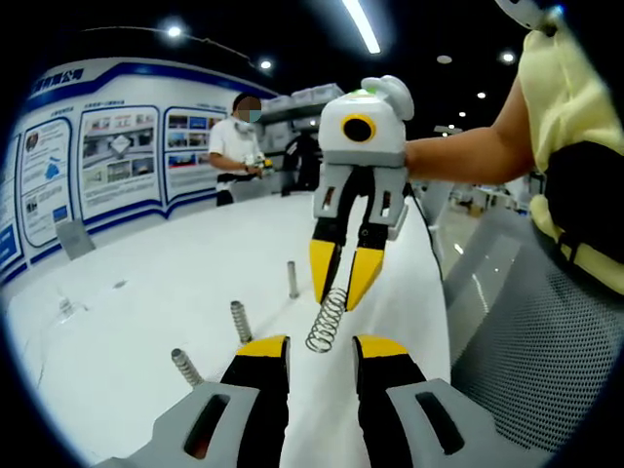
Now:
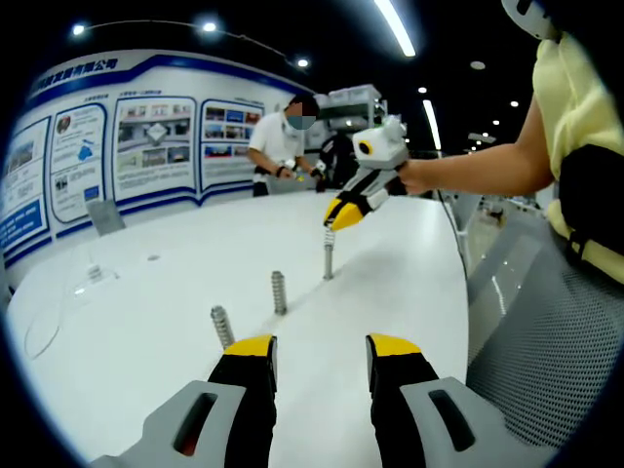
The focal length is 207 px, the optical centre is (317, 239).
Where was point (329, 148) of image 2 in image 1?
[293, 150]
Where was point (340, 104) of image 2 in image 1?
[303, 104]
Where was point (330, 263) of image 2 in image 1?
[294, 281]
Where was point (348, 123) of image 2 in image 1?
[312, 123]
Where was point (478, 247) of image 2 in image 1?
[449, 236]
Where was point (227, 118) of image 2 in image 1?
[190, 125]
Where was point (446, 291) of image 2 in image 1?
[422, 296]
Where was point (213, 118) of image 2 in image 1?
[175, 126]
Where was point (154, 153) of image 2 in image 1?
[119, 167]
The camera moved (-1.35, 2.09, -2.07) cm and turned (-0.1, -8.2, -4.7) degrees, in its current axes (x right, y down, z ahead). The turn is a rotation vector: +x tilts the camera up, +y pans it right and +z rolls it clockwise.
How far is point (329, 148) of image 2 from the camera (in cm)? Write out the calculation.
In image 1: (293, 150)
Lens distortion: too large to triangulate
Estimated depth ≈ 234.1 cm
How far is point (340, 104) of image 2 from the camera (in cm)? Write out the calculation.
In image 1: (303, 104)
Lens distortion: too large to triangulate
Estimated depth ≈ 214.4 cm
